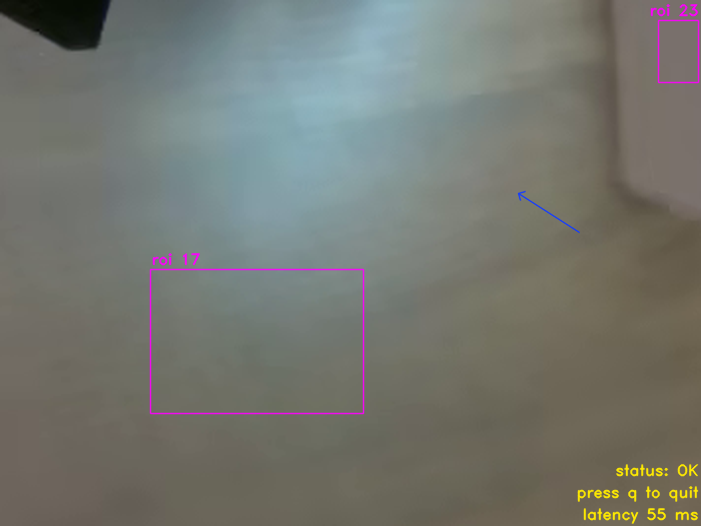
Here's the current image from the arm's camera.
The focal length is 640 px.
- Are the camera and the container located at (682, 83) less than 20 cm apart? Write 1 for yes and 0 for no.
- 0
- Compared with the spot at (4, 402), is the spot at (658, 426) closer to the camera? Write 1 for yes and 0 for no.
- 0
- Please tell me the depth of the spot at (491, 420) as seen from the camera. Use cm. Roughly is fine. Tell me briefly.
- I'd estimate 40 cm.
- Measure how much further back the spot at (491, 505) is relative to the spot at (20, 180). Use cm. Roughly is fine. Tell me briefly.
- It's 9 cm farther away.
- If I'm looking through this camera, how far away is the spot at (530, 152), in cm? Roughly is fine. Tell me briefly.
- 34 cm or so.
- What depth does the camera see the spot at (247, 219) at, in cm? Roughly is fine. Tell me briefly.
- Roughly 34 cm from the viewpoint.
